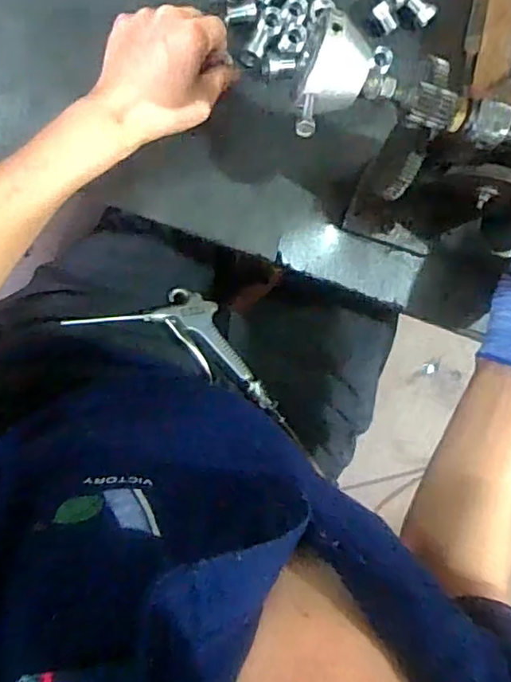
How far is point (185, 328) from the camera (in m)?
0.597
